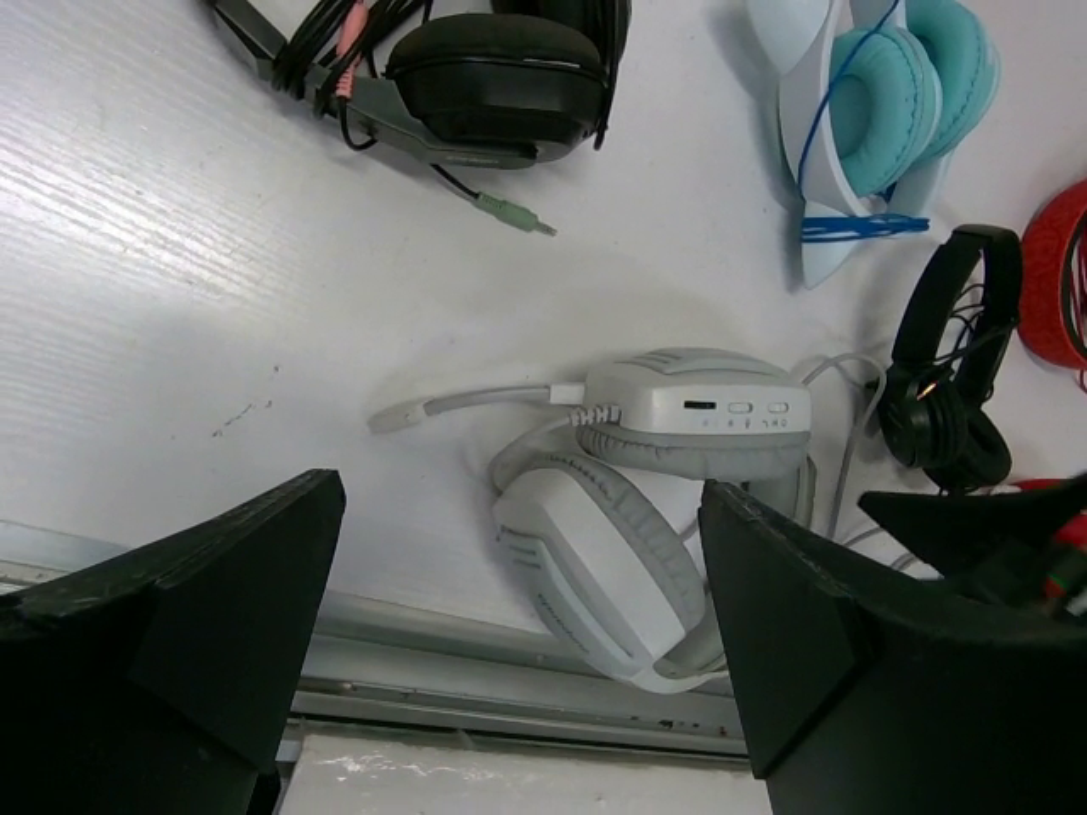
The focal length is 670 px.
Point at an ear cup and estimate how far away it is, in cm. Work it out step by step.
Pixel: (885, 102)
Edges: (839, 85), (926, 142)
Size in pixels = √((926 - 839)² + (142 - 85)²) = 104 px
Actual size ≈ 5.6 cm
Depth = focal length · actual size / size in pixels = 670 · 5.6 / 104 = 36.1 cm
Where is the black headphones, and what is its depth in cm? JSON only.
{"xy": [934, 423], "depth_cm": 41.6}
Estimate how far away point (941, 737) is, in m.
0.065
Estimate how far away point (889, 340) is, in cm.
47.5
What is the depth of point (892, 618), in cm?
7.4
